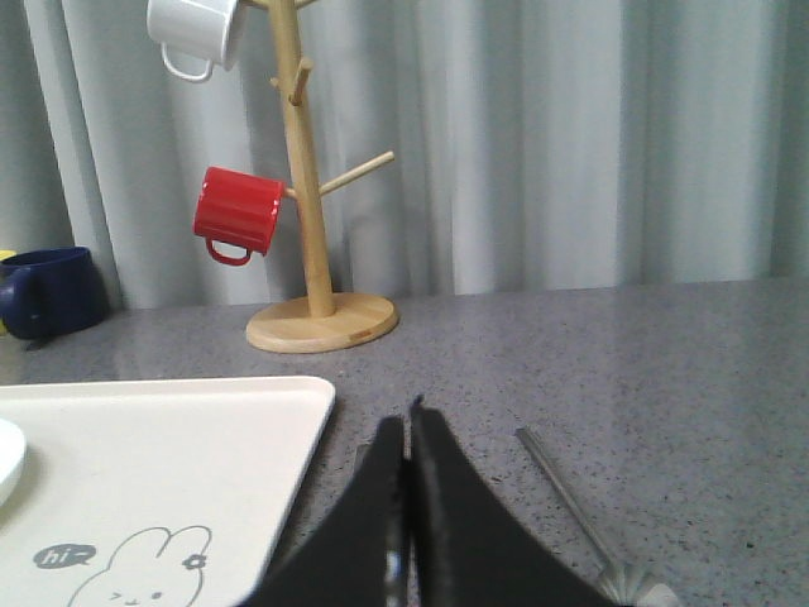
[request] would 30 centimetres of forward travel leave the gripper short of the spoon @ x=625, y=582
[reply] No.
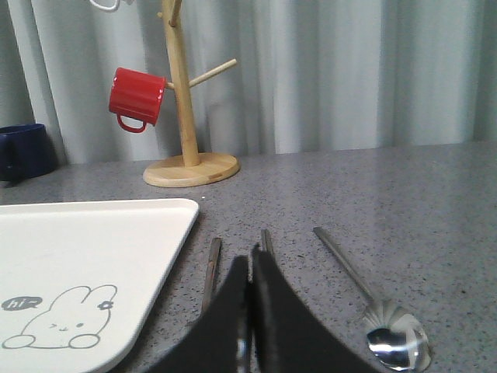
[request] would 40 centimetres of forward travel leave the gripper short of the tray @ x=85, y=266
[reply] No.
